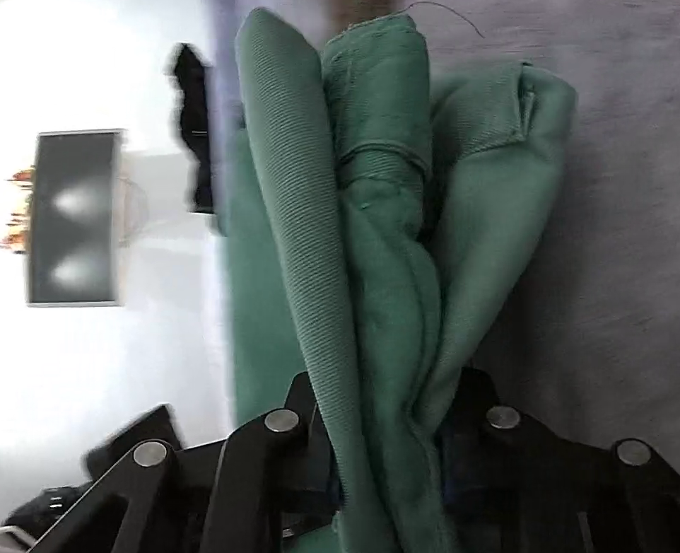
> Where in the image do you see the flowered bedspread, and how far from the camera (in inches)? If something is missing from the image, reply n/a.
n/a
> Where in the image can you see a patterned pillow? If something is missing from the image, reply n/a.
n/a
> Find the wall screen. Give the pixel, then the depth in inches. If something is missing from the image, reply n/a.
(73, 218), 61.0 in
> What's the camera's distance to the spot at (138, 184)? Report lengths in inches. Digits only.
66.9
